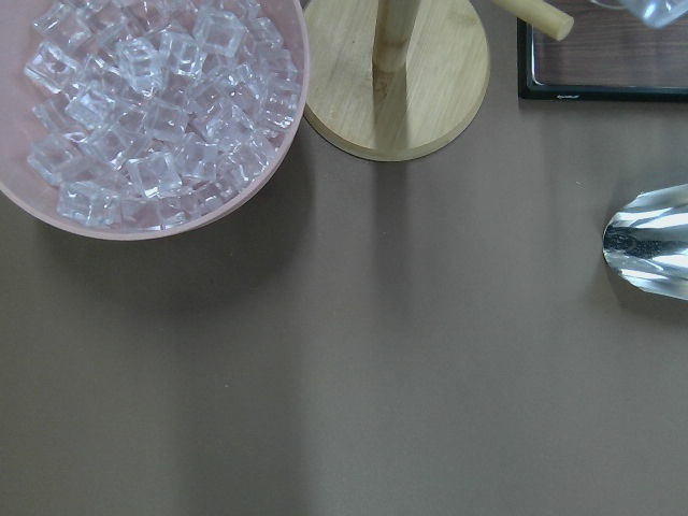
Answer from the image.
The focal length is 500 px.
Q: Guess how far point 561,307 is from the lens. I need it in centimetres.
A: ~37.0 centimetres
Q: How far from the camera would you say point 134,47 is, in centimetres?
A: ~32.1 centimetres
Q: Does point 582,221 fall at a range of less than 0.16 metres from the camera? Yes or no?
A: No
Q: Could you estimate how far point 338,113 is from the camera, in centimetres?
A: ~36.8 centimetres
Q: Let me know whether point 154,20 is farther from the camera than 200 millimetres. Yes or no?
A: Yes
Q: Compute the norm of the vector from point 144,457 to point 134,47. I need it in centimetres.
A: ~28.1 centimetres
